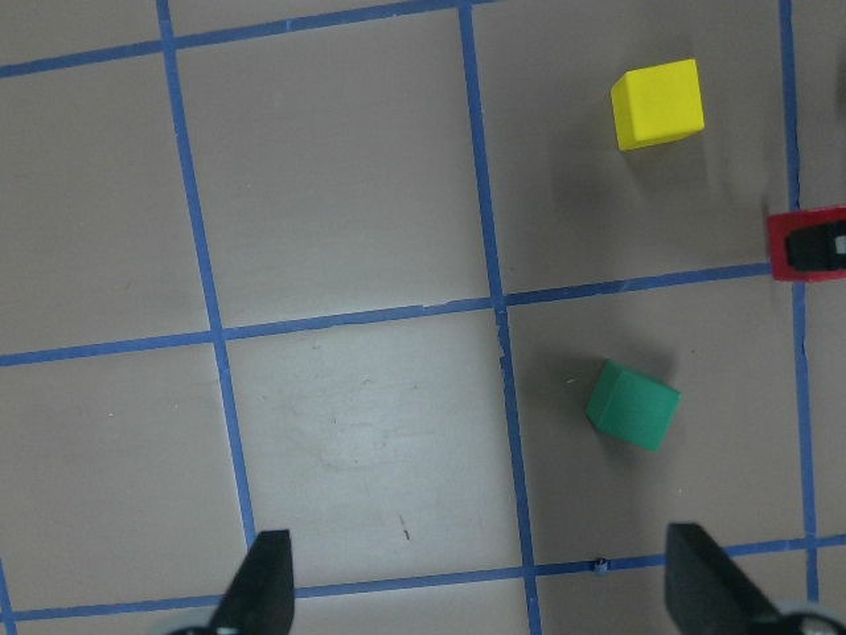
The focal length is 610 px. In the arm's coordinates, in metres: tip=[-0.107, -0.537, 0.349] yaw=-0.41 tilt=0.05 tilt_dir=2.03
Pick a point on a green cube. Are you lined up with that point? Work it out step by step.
Green cube: pixel (632, 406)
Where the gripper would land: (462, 354)
Error right in the picture ≈ 0.127 m
Error up in the picture ≈ -0.034 m
Picture right, in the arm's axes = (cos(yaw), sin(yaw)) = (cos(-0.41), sin(-0.41)) = (0.917, -0.399)
Picture up, in the arm's axes = (-sin(yaw), cos(yaw)) = (0.399, 0.917)
Move = error right * picture right + error up * picture up = 0.127 * (0.917, -0.399) + (-0.034) * (0.399, 0.917) = (0.103, -0.082) m
Target = tip + move = (-0.107, -0.537) + (0.103, -0.082) = (-0.004, -0.619) m
Distance to move = sqrt(0.103^2 + (-0.082)^2) = 0.132 m
Lined up (within 0.02 m)? 0.132 >= 0.02, so no
